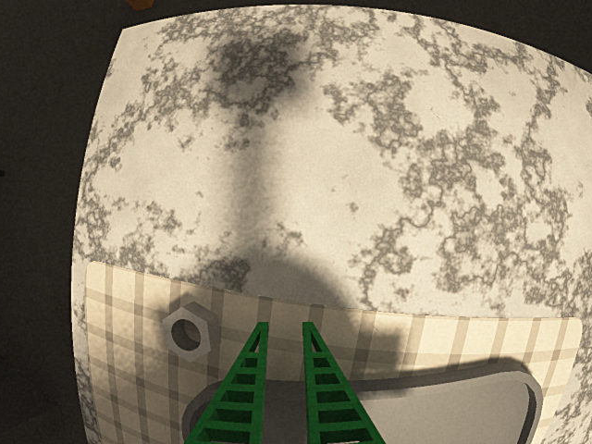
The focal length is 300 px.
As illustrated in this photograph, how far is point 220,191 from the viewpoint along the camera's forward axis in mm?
145

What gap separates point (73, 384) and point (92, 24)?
1.753 metres

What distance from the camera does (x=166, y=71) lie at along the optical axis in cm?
15.4

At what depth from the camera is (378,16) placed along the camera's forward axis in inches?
5.40

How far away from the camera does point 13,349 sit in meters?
1.008

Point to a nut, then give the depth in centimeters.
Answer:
(180, 336), 13.9 centimeters

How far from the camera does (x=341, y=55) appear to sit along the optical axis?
0.457 feet

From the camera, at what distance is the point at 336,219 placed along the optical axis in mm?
137

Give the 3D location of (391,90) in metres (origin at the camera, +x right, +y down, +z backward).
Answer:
(0.050, -0.067, -0.135)

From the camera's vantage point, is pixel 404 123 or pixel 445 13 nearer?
pixel 404 123

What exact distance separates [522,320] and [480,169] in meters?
0.084

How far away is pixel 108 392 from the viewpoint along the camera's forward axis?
0.152m

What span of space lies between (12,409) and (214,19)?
172.9 centimetres

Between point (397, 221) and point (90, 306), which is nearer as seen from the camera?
point (397, 221)

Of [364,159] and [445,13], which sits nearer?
[364,159]

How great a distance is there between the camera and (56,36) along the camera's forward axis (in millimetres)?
1041

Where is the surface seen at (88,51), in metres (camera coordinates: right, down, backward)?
(-0.965, -0.814, -0.980)

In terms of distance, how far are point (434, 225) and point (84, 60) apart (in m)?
1.545
